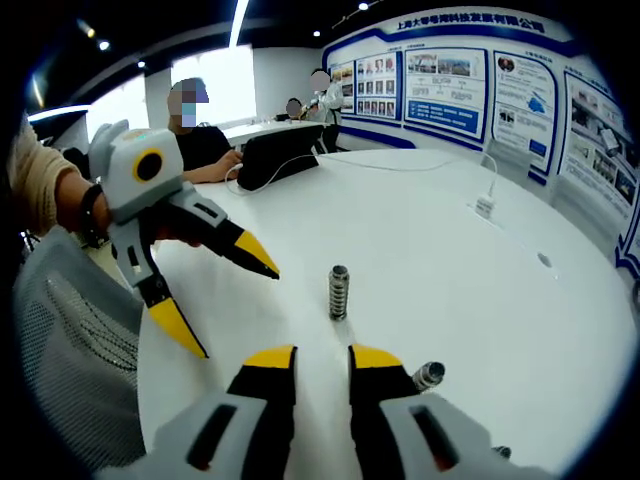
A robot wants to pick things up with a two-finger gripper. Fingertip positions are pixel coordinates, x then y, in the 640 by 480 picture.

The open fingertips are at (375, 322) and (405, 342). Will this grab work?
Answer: No

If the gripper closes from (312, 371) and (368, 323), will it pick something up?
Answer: No

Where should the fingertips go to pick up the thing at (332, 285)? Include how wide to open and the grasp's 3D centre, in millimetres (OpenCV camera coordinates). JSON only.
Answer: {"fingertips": [[325, 287], [351, 305]], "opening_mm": 28, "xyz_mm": [12, 40, 171]}

